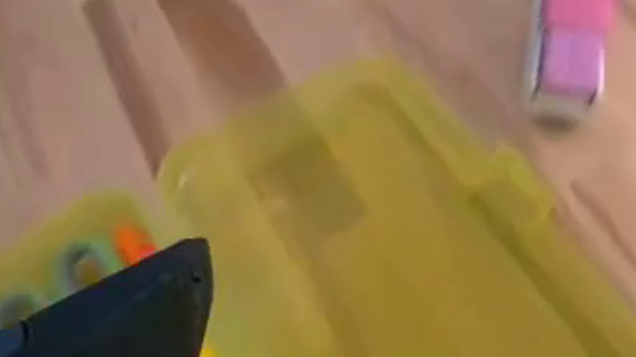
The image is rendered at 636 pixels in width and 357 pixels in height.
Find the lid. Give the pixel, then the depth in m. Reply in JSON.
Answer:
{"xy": [423, 251], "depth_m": 0.302}

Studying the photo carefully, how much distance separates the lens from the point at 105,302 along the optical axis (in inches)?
3.31

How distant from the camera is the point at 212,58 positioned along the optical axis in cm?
38.4

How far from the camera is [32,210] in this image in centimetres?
36.0

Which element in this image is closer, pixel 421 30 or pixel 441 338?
pixel 441 338

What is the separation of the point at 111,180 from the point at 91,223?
0.085 feet

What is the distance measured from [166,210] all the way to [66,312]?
0.869ft

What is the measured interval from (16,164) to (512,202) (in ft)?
0.890

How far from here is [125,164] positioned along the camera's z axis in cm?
36.1

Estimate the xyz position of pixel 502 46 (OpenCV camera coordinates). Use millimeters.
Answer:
(104, -74, 346)

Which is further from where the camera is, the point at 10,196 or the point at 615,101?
the point at 10,196

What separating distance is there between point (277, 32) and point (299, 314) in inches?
6.75

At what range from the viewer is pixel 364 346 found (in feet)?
0.944

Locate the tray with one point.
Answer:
(48, 288)

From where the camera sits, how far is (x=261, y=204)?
1.090ft

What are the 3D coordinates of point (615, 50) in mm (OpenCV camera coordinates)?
(162, -70, 329)

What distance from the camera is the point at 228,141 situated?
0.354 meters

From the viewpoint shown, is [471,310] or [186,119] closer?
[471,310]

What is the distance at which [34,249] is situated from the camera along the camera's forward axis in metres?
0.346
